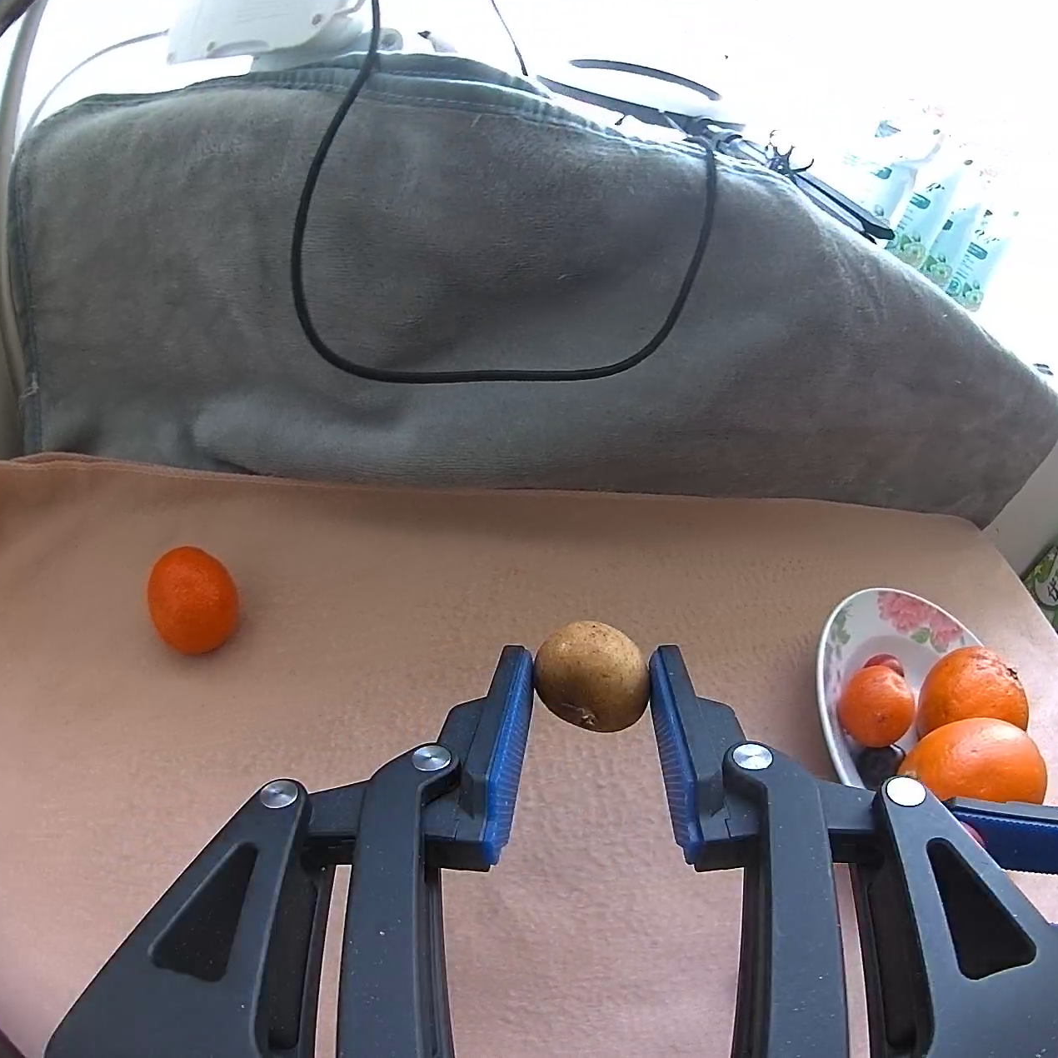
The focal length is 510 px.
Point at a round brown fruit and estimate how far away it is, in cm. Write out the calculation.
Position in the image: (590, 672)
Edges: (570, 722), (616, 629)
Size in pixels = sqrt((616 - 570)^2 + (722 - 629)^2) = 104 px
Physical size ≈ 2.5 cm
Depth = focal length * physical size / size in pixels = 510 * 2.5 / 104 = 12.3 cm
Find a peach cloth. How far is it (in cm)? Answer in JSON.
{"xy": [641, 950], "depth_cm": 12.9}
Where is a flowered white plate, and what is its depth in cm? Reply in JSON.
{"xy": [876, 620], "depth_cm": 25.7}
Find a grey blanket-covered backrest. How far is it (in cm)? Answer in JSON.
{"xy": [487, 228], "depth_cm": 16.3}
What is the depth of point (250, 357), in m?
0.182
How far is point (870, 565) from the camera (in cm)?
32.5
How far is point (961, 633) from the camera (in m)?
0.261
